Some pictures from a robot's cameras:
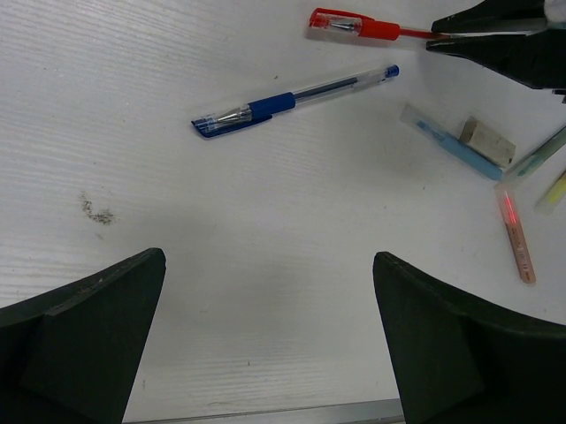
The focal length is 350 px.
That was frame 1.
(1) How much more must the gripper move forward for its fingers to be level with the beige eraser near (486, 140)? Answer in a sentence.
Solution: Only counting the approach direction, the beige eraser near (486, 140) is forward of the fingertip plane by 145 millimetres.
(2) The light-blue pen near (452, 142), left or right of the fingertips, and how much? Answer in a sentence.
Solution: Seen from the wrist camera, the light-blue pen near (452, 142) is offset from the fingertips by 140 millimetres to the right.
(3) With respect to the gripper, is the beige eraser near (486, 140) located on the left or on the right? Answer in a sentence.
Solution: Horizontally, the beige eraser near (486, 140) is offset from the gripper to the right.
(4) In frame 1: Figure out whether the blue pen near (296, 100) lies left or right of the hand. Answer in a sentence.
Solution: Measured against the claw, the blue pen near (296, 100) lies right.
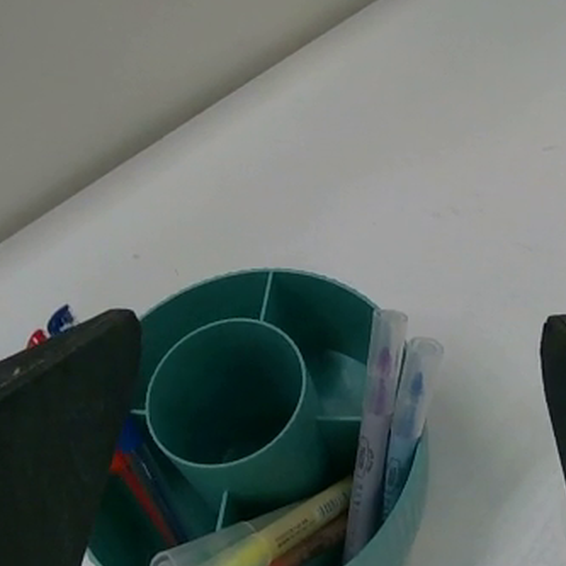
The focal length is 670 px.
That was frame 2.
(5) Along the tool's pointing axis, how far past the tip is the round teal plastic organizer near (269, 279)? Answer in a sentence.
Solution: For the fingertips to be even with the round teal plastic organizer near (269, 279), the arm must advance 104 millimetres.
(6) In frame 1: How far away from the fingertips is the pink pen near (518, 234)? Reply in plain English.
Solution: Distance from the fingertips to the pink pen near (518, 234): 287 millimetres.
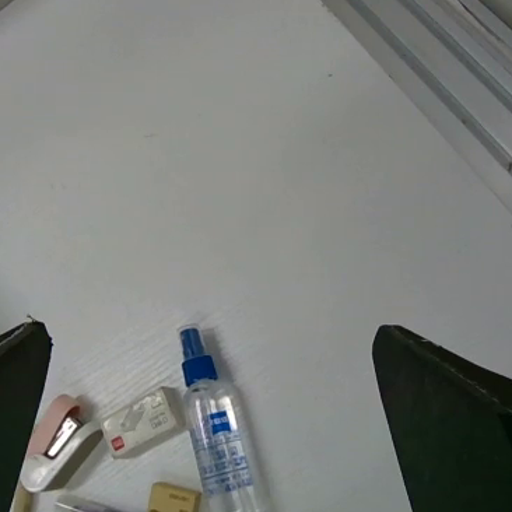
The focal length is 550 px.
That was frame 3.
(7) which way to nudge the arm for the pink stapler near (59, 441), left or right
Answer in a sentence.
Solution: To grasp the pink stapler near (59, 441), the jaws have to slide left.
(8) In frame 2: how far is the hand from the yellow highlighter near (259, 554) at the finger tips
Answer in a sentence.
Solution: The Euclidean distance from the gripper fingertips to the yellow highlighter near (259, 554) is 121 millimetres.
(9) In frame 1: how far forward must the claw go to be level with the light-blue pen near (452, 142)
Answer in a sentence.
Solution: For the fingertips to be even with the light-blue pen near (452, 142), the arm must advance 136 millimetres.
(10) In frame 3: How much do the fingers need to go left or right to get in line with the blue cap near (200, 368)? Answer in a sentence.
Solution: The side-to-side move that centers the gripper on the blue cap near (200, 368) is 6 millimetres to the left.
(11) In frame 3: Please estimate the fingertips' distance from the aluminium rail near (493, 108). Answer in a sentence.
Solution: The distance separating the aluminium rail near (493, 108) from the fingertips is 349 millimetres.
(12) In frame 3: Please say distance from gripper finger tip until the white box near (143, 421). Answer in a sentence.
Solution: The distance separating the white box near (143, 421) from the fingertips is 254 millimetres.
